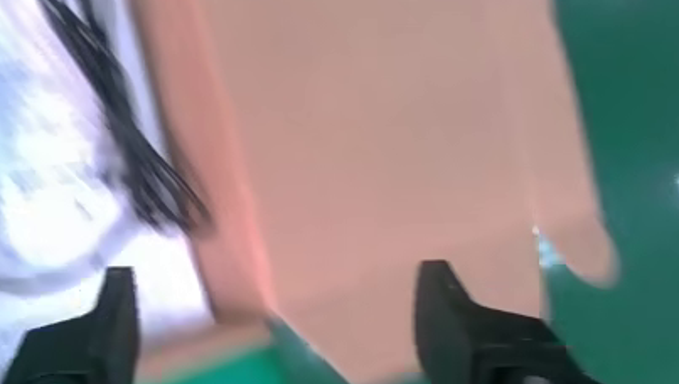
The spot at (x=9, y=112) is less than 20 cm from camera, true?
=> no
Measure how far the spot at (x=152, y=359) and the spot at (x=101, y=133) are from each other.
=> about 10.3 cm
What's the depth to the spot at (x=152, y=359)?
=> about 30.9 cm
